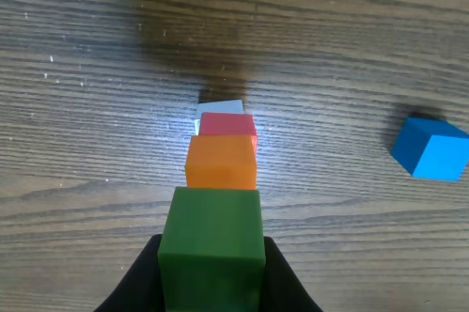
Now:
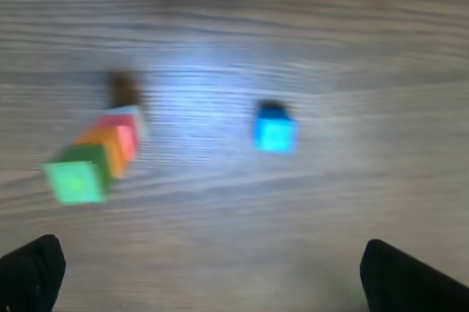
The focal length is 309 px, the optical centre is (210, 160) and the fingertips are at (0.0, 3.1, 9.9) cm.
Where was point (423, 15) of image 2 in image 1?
out of view
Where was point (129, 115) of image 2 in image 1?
[243, 113]
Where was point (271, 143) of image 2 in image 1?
[437, 168]
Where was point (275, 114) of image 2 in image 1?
[446, 127]
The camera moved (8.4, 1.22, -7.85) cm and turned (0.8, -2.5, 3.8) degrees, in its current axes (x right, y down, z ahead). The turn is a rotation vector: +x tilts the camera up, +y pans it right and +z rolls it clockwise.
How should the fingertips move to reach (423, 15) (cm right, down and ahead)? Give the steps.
In image 1: out of view, so can't triangulate
Estimated depth ≈ 22.1 cm
Right of the camera ≈ 15.4 cm
Down from the camera ≈ -10.5 cm
Offset = (right, down, depth) − fingertips = (15.4, -10.5, 22.1) − (0.0, 3.1, 9.9) = (15.4, -13.6, 12.2) cm
Would closing now pinch that exact spot? no
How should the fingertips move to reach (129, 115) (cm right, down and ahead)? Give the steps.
In image 1: (243, 113)
Lens distortion: small
Without the rotation = (243, 113) rotated by (-0.8, 2.5, -3.8) degrees = (254, 115)
Parallax in x = 254 − 129 = 125 px
Pixels from centre = 254 − 210 = 44 px
Depth = (focal length × move right − pixels from centre × move ahead) / parallax = (309 × 8.4 − 44 × (-7.85)) / 125 = (2595.6 − (-345.4)) / 125 = 2941 / 125 = 23.5 cm
Right of the camera = (x − centre x) × depth / focal length = (129 − 210) × 23.5 / 309 = -6.2 cm
Down from the camera = (y − centre y) × depth / focal length = (115 − 160) × 23.5 / 309 = -3.4 cm
Offset = (right, down, depth) − fingertips = (-6.2, -3.4, 23.5) − (0.0, 3.1, 9.9) = (-6.2, -6.5, 13.6) cm
Would closing now pinch that exact spot? no
